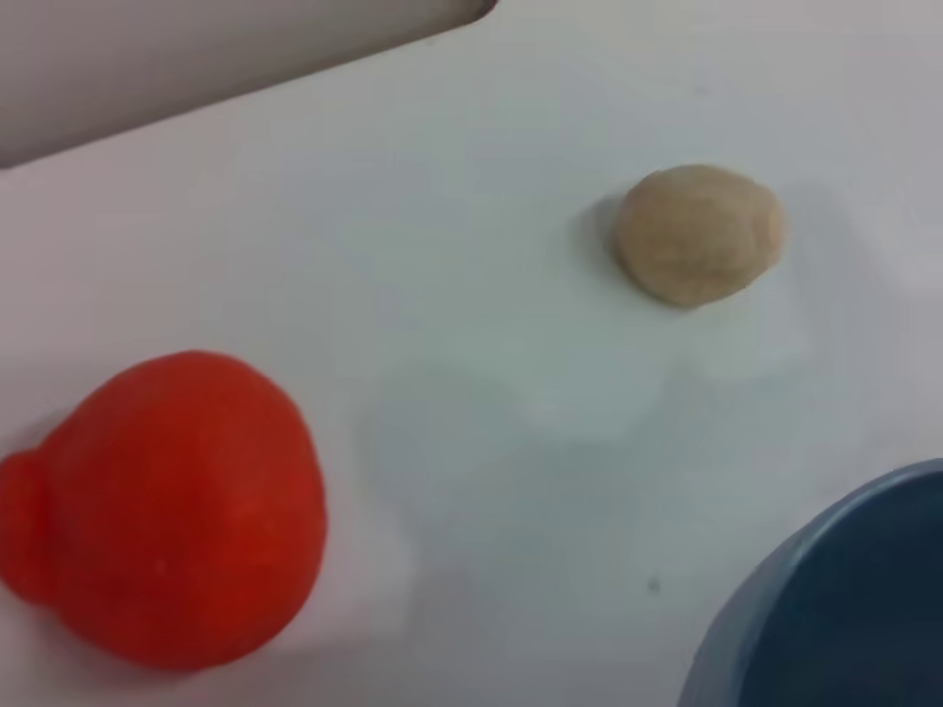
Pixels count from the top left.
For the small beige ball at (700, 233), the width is 2.5 inches.
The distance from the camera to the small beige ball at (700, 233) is 13.5 inches.
